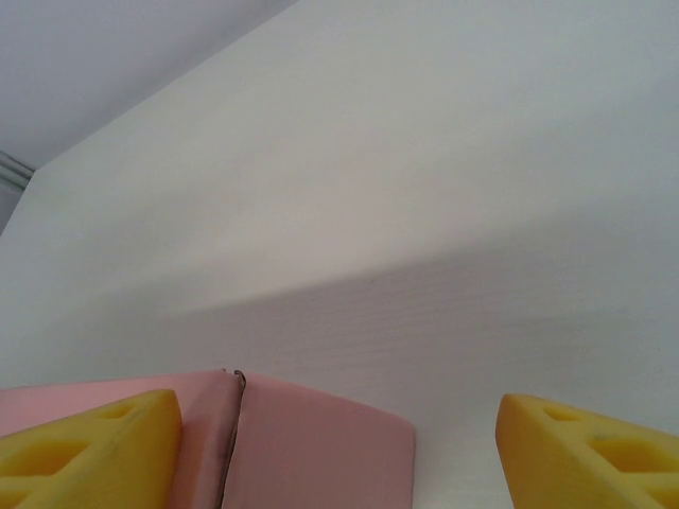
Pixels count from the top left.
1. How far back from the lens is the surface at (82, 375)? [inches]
12.4 in.
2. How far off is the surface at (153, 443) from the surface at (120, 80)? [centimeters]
61.6 cm.
